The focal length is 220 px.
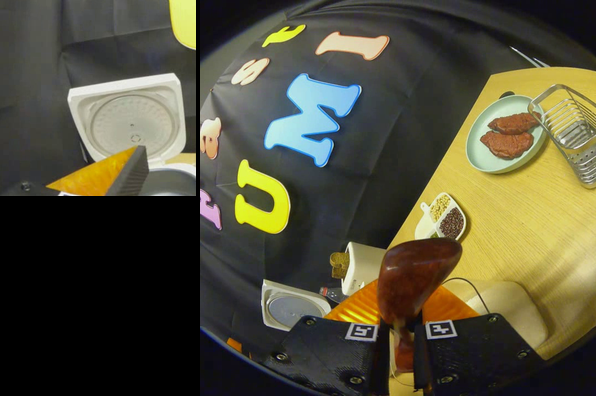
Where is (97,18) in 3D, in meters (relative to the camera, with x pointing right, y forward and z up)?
(-0.021, 0.948, 0.408)

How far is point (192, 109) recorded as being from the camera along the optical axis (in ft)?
2.727

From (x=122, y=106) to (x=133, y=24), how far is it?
535 mm

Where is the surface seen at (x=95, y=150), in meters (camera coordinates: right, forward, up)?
(-0.017, 0.562, -0.156)

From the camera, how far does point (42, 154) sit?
0.942 meters

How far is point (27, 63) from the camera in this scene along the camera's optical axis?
90.5 centimetres

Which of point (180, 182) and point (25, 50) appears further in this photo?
point (25, 50)

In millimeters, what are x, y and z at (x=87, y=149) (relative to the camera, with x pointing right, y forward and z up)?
(-36, 554, -149)

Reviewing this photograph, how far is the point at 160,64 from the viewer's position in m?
0.849

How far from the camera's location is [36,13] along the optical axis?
91.9 centimetres

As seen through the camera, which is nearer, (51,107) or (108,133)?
(108,133)

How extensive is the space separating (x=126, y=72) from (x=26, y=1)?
0.588 metres

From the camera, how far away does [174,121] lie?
0.515 metres

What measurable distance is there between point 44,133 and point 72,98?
21.96 inches

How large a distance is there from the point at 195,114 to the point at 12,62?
79.8 cm

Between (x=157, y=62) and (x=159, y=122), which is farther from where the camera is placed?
(x=157, y=62)

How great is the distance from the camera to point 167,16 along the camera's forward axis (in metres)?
0.780

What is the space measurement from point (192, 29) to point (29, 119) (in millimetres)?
808

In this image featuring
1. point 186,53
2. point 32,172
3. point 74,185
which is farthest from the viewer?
point 32,172

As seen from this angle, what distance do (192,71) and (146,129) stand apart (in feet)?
1.372

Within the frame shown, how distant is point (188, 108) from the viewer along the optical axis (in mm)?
838

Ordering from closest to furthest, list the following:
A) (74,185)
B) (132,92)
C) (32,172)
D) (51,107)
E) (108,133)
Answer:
1. (74,185)
2. (132,92)
3. (108,133)
4. (32,172)
5. (51,107)

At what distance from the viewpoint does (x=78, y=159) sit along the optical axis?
1.094 meters
